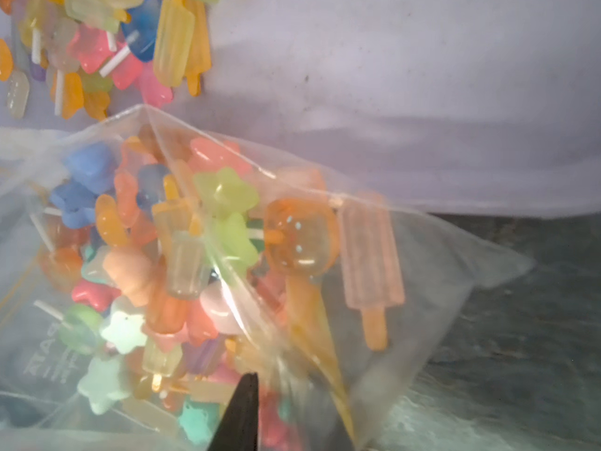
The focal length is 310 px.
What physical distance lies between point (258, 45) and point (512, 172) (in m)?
0.086

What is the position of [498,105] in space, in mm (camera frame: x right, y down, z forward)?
(51, -29, 86)

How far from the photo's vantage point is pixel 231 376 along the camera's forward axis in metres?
0.107

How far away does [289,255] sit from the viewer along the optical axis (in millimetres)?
96

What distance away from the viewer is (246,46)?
4.28 inches

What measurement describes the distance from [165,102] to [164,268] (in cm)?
6.6

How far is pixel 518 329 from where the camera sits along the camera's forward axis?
0.098 metres

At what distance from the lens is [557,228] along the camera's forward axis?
8.9cm

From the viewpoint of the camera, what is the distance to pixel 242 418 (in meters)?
0.074

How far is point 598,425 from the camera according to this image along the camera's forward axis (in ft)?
0.313

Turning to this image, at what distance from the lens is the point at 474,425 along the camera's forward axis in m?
0.109

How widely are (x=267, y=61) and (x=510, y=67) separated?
0.232 ft

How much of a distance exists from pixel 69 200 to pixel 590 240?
0.179 meters

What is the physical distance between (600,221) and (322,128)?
0.076 meters

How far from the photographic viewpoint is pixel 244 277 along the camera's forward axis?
10.0 cm

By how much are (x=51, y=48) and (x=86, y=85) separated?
0.024 meters

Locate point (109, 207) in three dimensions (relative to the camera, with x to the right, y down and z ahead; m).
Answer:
(-0.075, -0.007, 0.118)

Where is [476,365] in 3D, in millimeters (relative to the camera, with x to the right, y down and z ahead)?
(55, 41, 105)

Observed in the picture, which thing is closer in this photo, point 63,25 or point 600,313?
point 600,313

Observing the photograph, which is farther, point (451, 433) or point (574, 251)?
point (451, 433)
